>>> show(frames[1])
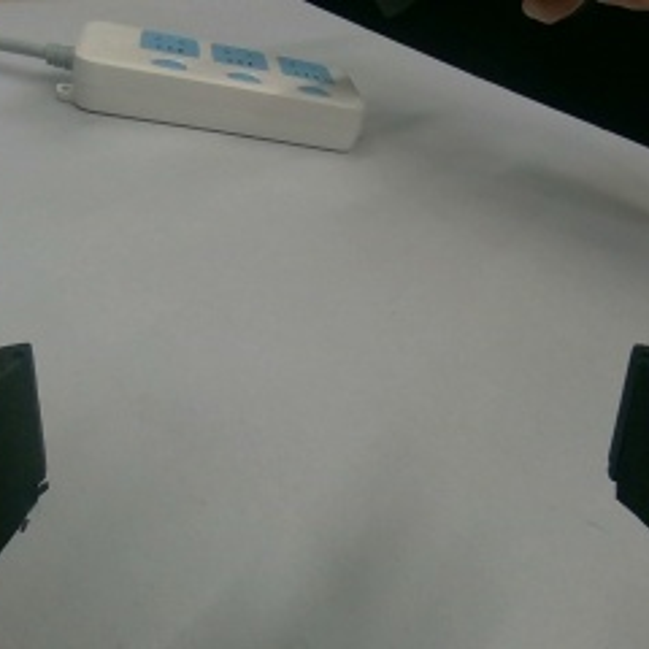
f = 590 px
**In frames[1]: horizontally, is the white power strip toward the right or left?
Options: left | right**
left

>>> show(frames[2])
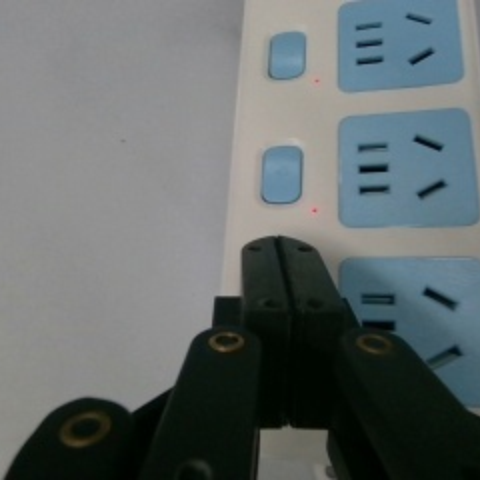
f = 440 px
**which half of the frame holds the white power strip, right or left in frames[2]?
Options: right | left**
right

